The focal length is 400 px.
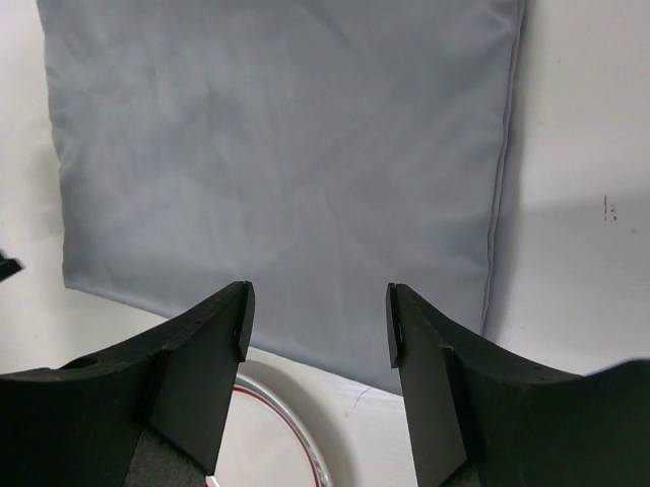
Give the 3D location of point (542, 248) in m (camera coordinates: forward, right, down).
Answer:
(0.230, 0.121, 0.004)

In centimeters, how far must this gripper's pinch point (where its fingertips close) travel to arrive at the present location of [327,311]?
15.7

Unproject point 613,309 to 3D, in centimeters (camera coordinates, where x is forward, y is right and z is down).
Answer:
(21.7, 15.4, 3.8)

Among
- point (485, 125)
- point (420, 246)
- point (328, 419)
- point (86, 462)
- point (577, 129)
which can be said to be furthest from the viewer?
point (328, 419)

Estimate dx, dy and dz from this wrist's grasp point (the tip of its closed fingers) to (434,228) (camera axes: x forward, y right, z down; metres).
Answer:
(0.109, 0.071, -0.027)

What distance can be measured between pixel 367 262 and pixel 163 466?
0.698ft

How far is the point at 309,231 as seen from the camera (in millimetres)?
302

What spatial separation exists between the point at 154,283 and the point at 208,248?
9.1 centimetres

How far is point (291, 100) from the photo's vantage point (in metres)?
0.29

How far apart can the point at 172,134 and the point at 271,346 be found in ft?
0.69

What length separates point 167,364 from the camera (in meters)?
0.08

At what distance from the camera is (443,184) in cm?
25.1

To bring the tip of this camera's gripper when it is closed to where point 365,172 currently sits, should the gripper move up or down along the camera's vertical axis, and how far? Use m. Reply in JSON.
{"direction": "up", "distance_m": 0.065}

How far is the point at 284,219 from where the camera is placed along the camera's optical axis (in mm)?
310

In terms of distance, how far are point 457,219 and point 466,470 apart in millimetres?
196

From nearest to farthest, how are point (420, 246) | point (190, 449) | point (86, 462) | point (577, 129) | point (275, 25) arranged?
point (86, 462) < point (190, 449) < point (577, 129) < point (420, 246) < point (275, 25)

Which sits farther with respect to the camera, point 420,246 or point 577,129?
point 420,246

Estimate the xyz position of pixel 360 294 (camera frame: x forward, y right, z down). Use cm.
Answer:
(28.7, 1.9, 3.9)

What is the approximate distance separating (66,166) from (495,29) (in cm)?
45.9

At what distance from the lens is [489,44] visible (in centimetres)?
22.9

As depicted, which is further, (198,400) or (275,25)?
(275,25)

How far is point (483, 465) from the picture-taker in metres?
0.06

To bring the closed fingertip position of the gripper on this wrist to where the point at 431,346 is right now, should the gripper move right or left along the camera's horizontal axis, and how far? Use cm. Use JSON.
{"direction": "right", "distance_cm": 2.7}

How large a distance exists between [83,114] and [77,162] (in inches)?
2.18

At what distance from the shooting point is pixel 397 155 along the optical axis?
26.1cm

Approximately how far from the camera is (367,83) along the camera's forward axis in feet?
0.87

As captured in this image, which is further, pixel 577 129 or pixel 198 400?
pixel 577 129
